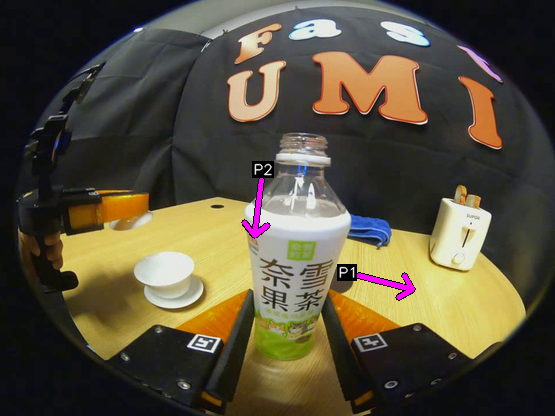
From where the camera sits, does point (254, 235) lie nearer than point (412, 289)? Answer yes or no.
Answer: Yes.
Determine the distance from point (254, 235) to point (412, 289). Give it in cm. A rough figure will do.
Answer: Approximately 32 centimeters.
